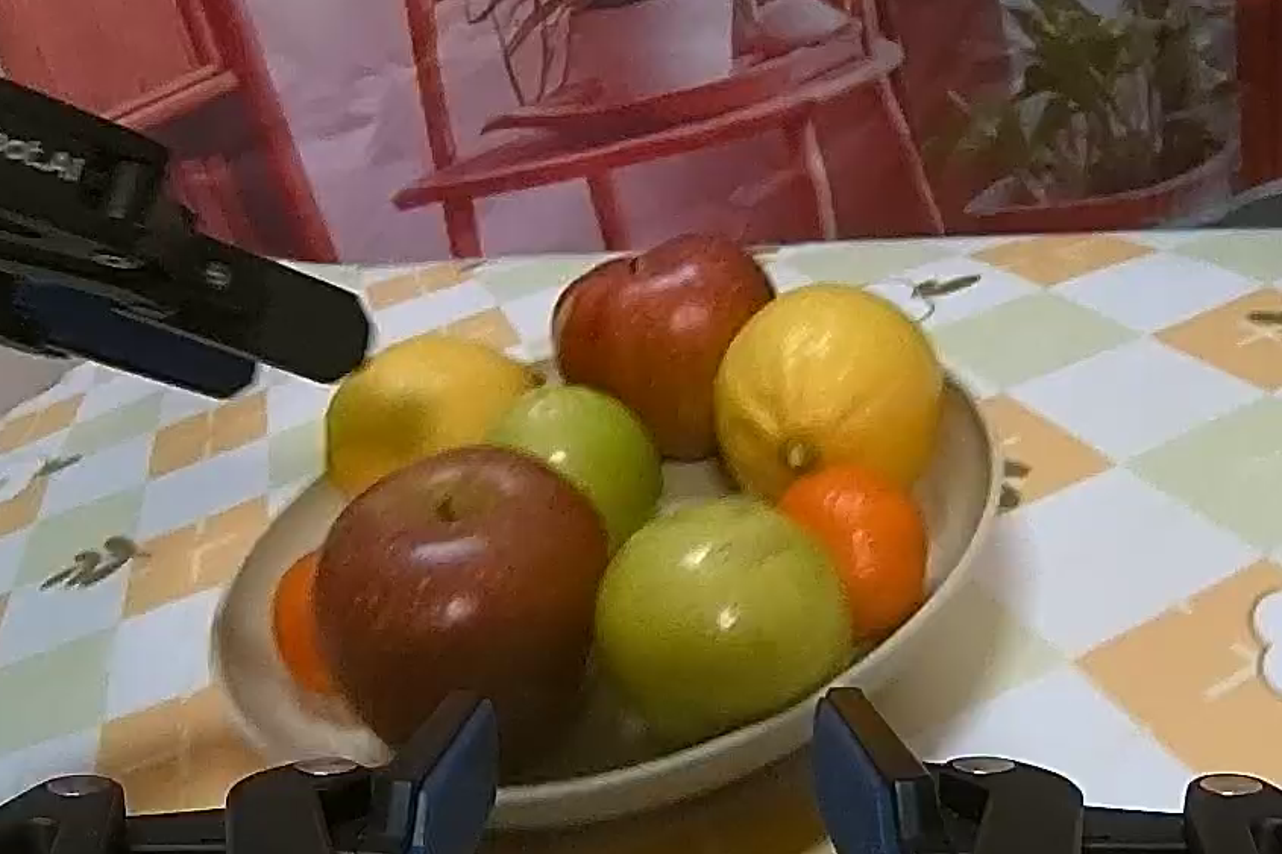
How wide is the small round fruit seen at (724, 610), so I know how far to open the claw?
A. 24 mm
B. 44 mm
B
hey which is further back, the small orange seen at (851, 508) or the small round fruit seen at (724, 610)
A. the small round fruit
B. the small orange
B
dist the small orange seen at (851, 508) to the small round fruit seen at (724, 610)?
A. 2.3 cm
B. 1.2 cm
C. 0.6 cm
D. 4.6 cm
D
